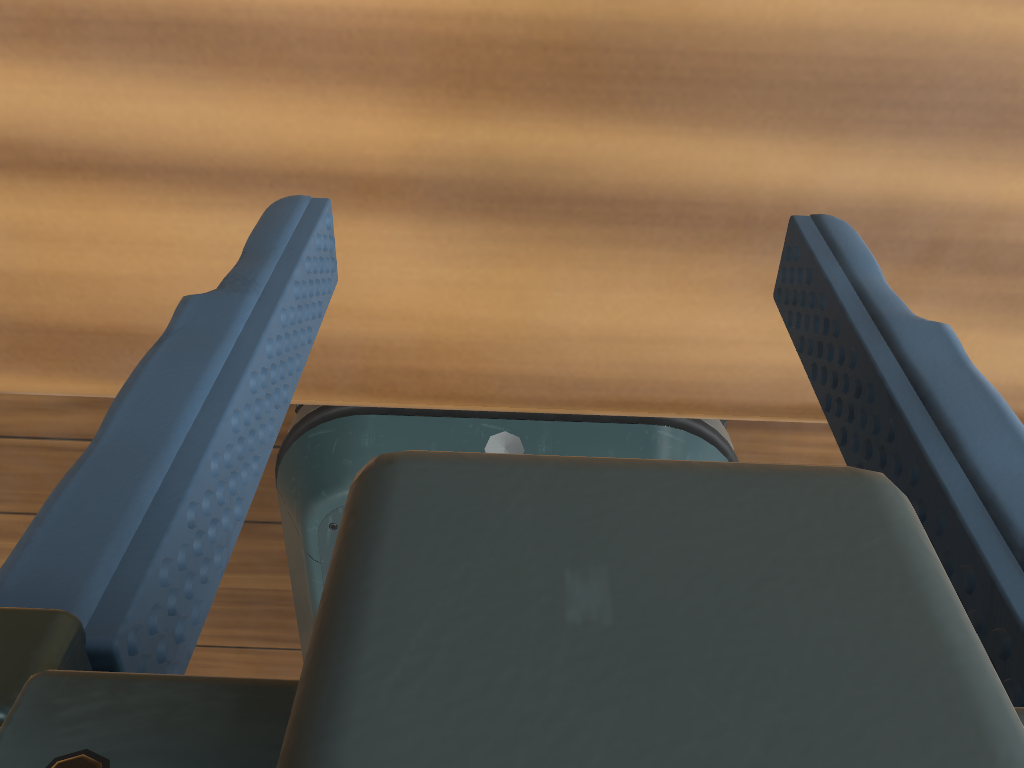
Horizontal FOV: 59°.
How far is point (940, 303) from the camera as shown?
0.229 meters

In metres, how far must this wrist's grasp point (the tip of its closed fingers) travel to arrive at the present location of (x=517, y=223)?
0.055

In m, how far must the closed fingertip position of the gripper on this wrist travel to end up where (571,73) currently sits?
0.054

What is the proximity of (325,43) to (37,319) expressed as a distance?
4.30 inches

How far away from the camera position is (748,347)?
238 mm

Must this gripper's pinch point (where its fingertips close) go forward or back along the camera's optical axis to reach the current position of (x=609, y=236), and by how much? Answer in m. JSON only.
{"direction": "forward", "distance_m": 0.055}

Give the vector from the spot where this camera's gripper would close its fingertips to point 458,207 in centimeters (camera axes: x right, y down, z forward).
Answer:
(-2.1, -1.7, 5.1)

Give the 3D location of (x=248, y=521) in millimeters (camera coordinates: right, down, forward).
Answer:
(-356, 186, 1230)

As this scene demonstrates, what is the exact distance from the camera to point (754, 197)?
21.5 centimetres

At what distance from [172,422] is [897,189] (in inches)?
6.91

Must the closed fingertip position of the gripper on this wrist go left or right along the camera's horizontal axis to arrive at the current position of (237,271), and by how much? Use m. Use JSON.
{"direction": "left", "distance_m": 0.050}

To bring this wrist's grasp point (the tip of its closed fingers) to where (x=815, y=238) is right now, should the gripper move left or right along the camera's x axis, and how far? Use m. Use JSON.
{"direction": "right", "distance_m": 0.043}

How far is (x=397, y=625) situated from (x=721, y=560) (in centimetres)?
1.6

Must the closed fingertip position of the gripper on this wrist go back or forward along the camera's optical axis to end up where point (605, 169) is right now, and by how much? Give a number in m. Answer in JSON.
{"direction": "forward", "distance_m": 0.045}

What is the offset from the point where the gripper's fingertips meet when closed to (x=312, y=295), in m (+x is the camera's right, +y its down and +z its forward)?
(-0.041, 0.010, -0.019)

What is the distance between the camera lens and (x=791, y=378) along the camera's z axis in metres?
0.243

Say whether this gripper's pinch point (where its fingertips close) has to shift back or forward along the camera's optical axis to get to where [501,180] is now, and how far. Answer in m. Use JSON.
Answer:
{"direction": "forward", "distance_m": 0.047}

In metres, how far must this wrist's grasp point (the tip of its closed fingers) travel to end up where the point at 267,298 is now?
0.058

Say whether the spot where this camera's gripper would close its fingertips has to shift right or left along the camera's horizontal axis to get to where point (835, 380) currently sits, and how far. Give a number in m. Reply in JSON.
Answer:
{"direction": "right", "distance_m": 0.039}

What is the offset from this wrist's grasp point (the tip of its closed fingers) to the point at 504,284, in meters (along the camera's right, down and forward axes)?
(-0.010, 0.000, 0.063)
